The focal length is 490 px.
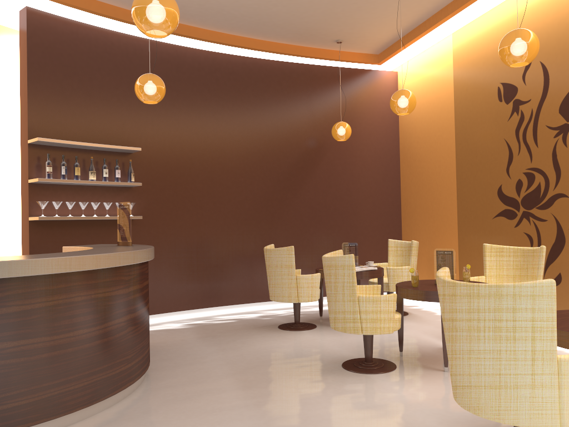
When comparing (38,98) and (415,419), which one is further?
(38,98)

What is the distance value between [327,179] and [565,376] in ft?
19.4

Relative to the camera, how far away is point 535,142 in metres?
5.46

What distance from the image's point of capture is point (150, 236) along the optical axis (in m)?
6.57

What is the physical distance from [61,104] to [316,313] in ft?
13.9

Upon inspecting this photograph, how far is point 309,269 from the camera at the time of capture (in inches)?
305

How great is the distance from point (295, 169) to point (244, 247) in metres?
1.47

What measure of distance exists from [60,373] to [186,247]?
3.78 meters

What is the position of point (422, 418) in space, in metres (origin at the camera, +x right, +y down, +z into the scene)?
(0.89, 1.33, 3.18)

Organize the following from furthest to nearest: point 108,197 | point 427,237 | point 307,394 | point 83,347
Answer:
point 427,237 > point 108,197 > point 307,394 > point 83,347

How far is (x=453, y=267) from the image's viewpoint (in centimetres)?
453

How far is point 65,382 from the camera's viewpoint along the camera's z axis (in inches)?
124

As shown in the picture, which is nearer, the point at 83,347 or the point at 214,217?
the point at 83,347

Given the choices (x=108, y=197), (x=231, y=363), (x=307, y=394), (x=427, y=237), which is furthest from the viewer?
(x=427, y=237)

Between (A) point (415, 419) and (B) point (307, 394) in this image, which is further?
(B) point (307, 394)

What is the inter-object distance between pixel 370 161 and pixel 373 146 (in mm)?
255

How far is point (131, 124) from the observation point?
6.45 meters

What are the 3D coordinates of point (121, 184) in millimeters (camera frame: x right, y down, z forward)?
(-2006, -353, 6082)

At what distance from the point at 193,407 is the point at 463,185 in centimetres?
478

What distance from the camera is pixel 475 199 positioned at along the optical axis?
6442mm

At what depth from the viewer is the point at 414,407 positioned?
3374 millimetres

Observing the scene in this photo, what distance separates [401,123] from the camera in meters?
8.23

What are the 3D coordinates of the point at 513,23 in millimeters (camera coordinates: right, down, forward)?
(2671, -2223, 5755)
